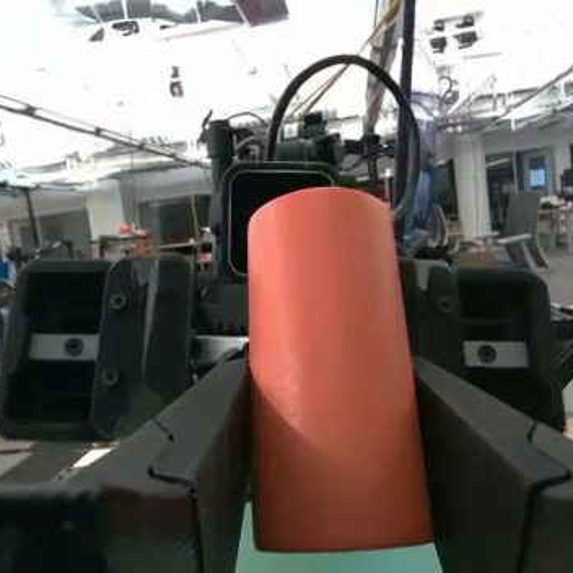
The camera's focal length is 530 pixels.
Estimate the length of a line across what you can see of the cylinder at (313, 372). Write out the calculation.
Real span ≈ 2.8 cm
Edge pixels: (252, 379), (411, 361)
Apparent span = √((411 − 252)² + (379 − 361)²) = 160 px
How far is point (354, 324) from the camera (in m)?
0.090
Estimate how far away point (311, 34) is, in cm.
457.9
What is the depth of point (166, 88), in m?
5.111
